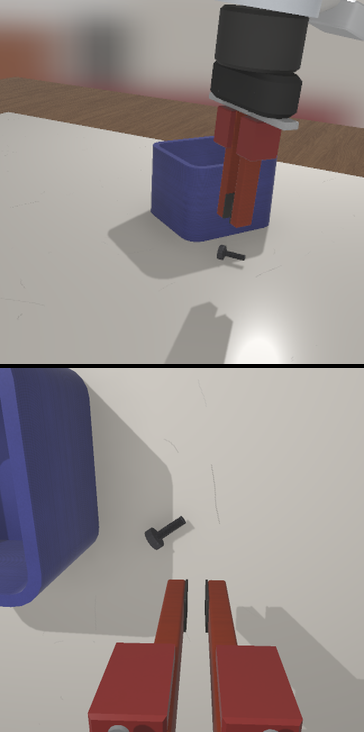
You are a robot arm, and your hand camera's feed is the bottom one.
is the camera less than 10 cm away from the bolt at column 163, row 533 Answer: no
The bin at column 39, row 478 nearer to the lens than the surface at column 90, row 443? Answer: yes
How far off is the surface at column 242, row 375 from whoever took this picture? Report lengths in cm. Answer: 19.1 cm
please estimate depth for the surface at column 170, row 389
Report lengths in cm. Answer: 19.7 cm
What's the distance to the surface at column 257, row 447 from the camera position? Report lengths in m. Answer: 0.203 m
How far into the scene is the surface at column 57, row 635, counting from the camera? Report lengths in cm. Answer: 26.3 cm
